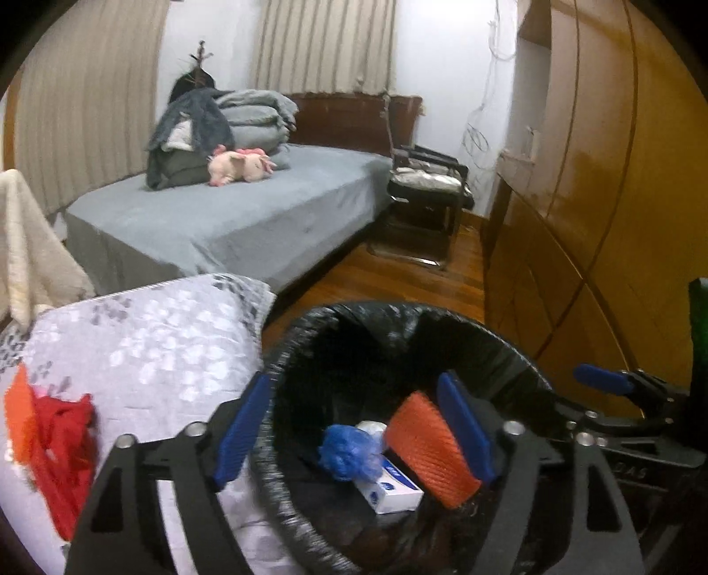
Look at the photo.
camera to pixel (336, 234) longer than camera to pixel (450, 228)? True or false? false
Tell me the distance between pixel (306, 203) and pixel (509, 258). 0.874 metres
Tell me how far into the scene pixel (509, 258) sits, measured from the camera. 1.027 metres
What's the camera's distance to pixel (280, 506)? 0.135 metres
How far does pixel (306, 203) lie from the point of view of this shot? 0.970 metres
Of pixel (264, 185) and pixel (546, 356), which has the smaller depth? pixel (546, 356)
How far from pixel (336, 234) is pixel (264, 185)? 0.402 metres
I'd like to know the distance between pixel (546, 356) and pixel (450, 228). 1.526 metres
